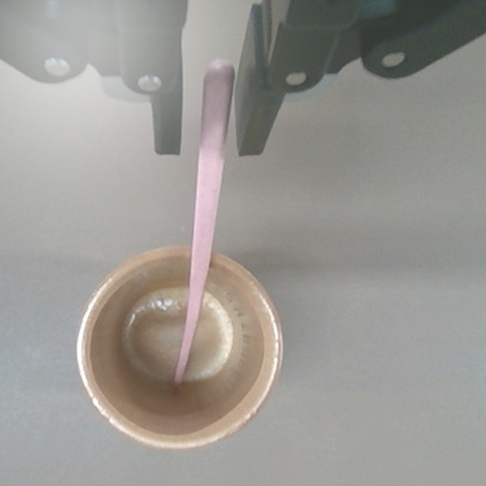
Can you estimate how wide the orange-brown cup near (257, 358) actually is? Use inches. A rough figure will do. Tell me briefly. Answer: 3 in or so.
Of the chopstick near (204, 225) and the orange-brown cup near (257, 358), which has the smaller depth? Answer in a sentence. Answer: The chopstick is closest.
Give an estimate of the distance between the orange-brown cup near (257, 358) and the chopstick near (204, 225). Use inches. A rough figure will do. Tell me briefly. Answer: Roughly 3 in in a straight line.
